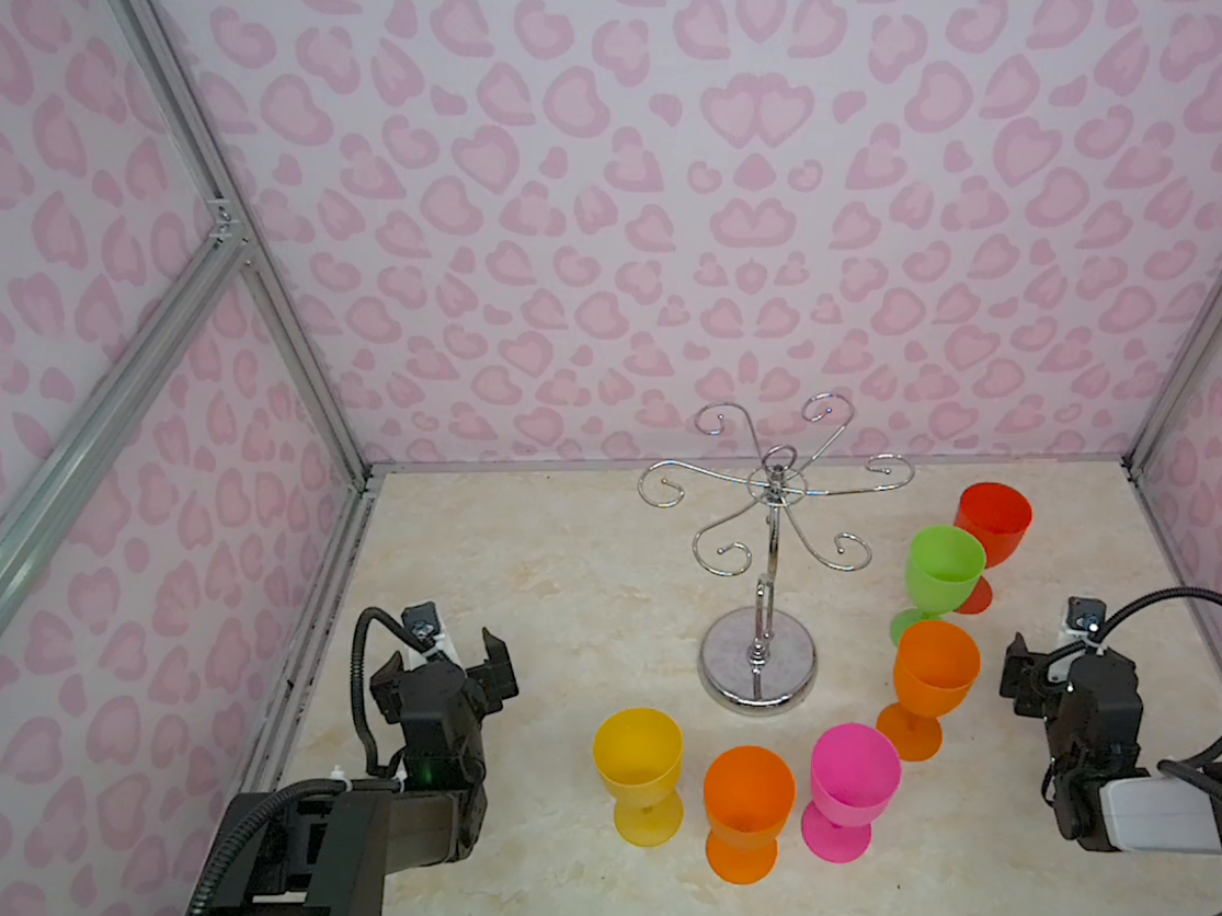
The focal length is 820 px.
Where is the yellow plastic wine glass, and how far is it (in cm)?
(640, 754), 82.6 cm
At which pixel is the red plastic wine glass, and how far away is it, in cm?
(1000, 514), 95.7 cm
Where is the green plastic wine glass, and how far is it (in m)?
(947, 564), 0.968 m
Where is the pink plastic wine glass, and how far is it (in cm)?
(855, 777), 78.5 cm
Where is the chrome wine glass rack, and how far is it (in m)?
(761, 659), 0.998 m
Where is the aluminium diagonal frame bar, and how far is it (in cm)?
(221, 252), 89.9 cm
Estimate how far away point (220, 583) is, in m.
0.947
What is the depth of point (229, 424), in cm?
97.0
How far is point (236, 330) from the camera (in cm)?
97.8
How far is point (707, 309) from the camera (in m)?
1.066
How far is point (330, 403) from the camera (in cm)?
115.3
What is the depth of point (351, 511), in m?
1.232
